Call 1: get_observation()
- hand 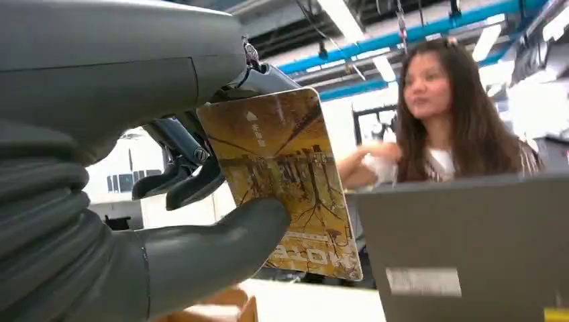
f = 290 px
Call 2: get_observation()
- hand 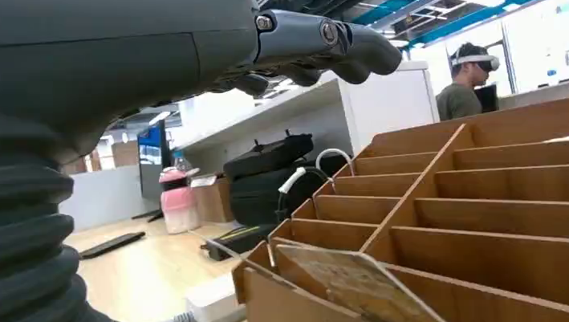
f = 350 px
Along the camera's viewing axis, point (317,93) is 620 mm out.
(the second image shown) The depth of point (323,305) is 153 mm.
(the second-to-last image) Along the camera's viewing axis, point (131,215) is 852 mm out.
